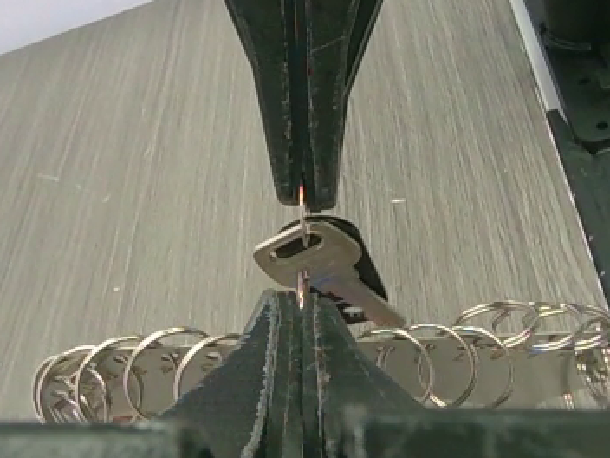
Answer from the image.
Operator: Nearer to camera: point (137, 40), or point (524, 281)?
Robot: point (524, 281)
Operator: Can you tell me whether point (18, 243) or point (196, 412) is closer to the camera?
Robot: point (196, 412)
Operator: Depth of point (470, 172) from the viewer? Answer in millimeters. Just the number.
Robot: 403
